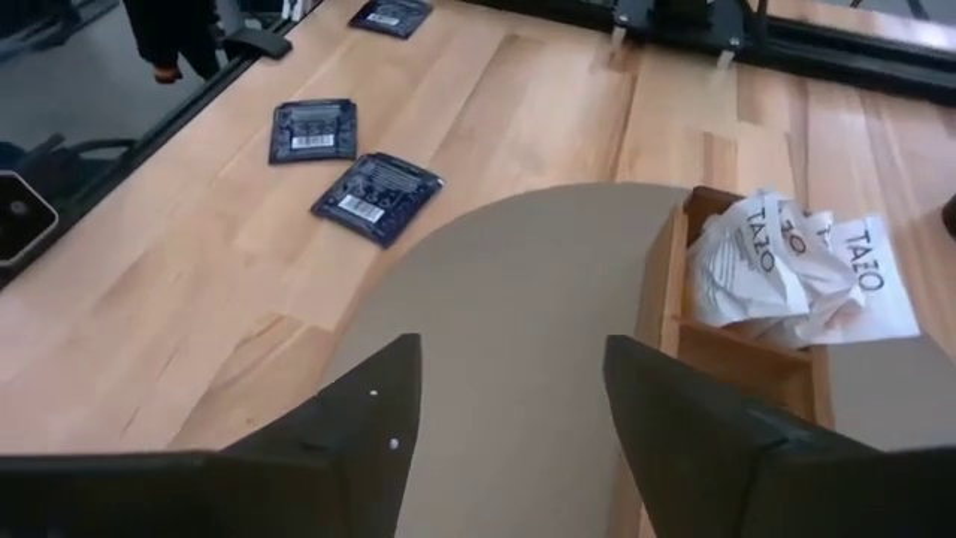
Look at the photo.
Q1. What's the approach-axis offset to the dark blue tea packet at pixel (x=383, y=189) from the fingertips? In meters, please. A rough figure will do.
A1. 0.25 meters

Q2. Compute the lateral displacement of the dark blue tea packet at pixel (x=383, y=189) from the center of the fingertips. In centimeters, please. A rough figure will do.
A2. 8 centimeters left

